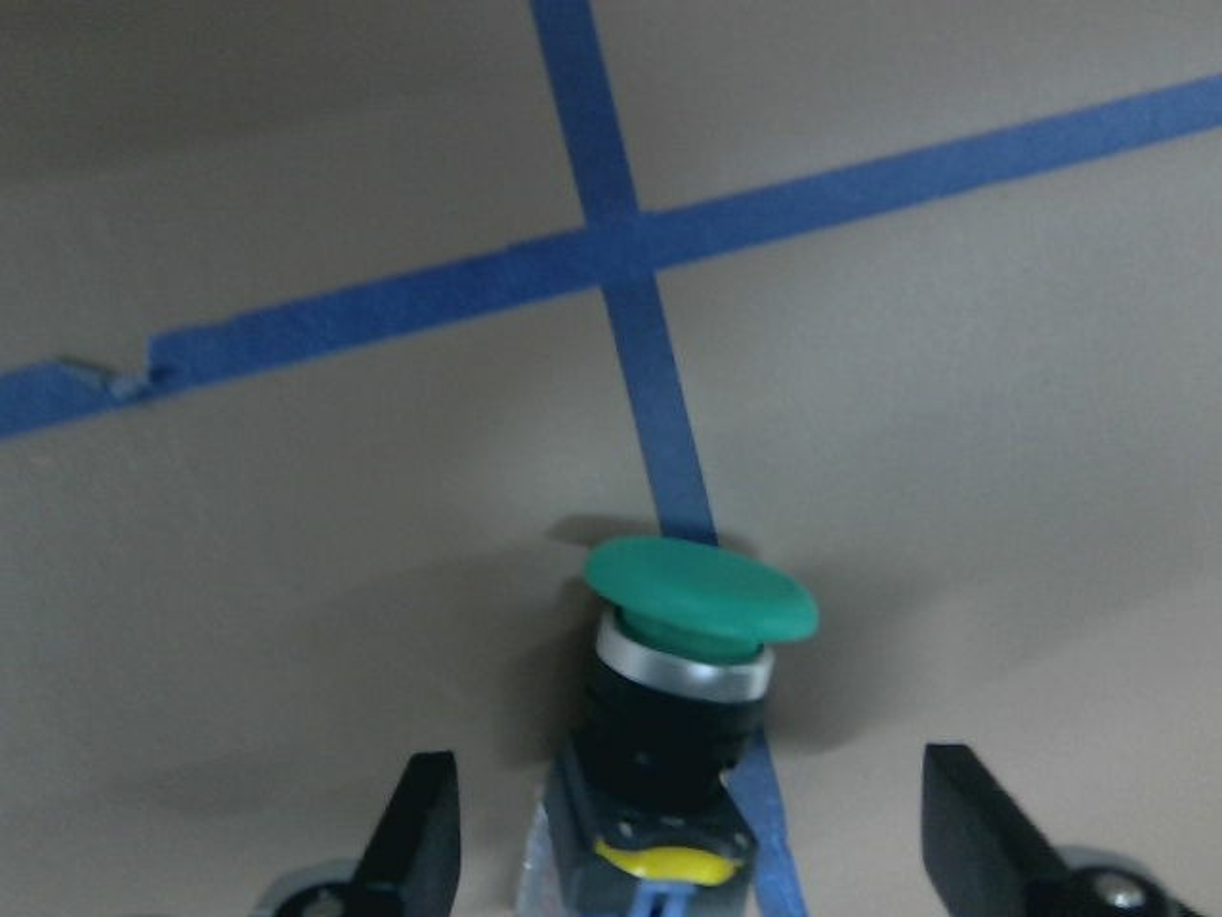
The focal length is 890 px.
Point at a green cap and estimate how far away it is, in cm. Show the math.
Pixel: (701, 602)
Edge pixels: (584, 573), (814, 631)
Size in pixels = √((814 − 584)² + (631 − 573)²) = 237 px
Actual size ≈ 3.8 cm
Distance = focal length × actual size ÷ size in pixels = 890 × 3.8 ÷ 237 = 14.3 cm
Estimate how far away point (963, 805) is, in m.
0.131
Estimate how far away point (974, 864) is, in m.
0.127
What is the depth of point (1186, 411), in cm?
18.5
